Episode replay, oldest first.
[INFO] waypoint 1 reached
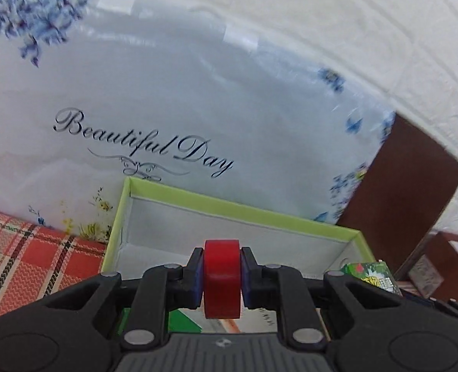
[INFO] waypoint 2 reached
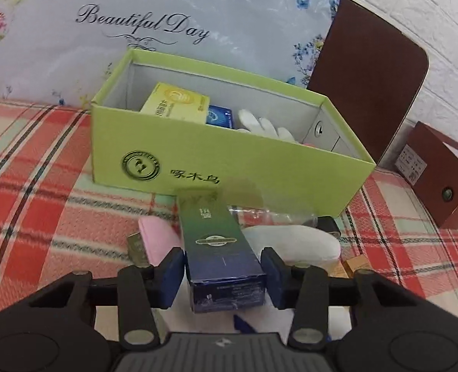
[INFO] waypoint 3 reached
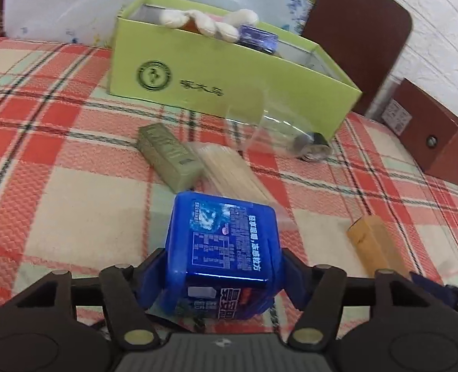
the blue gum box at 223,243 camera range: 5 inches
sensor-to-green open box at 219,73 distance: 11 inches
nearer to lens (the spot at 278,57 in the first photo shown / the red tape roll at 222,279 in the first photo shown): the red tape roll at 222,279 in the first photo shown
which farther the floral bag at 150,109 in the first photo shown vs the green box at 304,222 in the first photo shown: the green box
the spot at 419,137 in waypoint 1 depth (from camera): 11 inches
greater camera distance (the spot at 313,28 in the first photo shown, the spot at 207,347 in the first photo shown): the spot at 313,28 in the first photo shown
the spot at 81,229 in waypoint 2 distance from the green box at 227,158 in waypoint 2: 6 inches
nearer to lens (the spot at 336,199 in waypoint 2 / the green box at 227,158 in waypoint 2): the green box at 227,158 in waypoint 2
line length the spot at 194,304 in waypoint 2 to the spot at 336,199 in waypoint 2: 9 inches
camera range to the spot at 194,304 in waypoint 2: 5 inches
